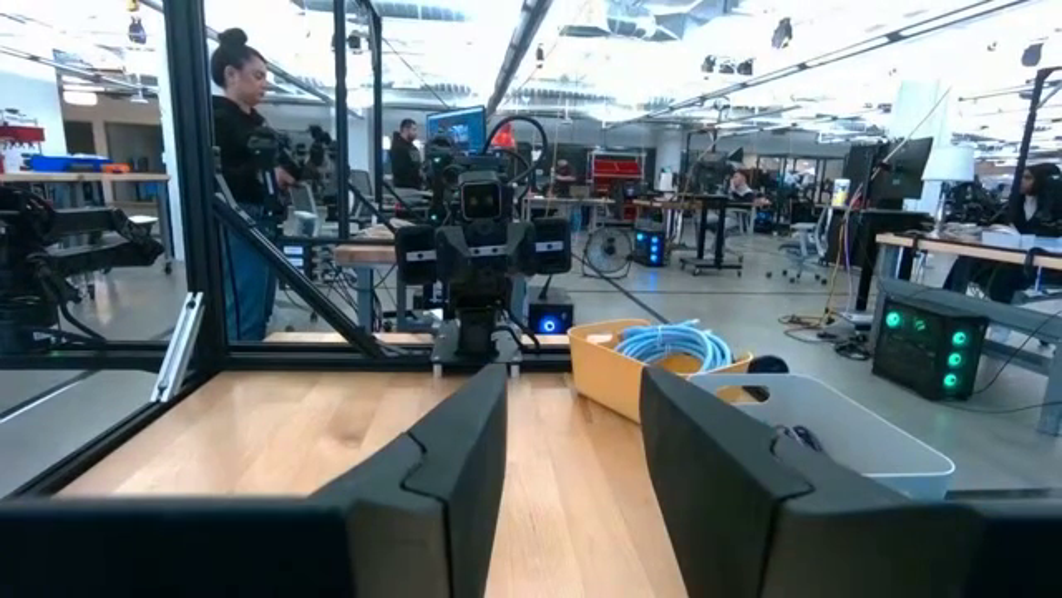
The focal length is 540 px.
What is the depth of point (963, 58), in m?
4.286
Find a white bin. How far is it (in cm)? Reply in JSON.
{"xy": [868, 446], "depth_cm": 44.6}
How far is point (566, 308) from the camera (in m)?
2.797
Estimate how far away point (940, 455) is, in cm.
37.7
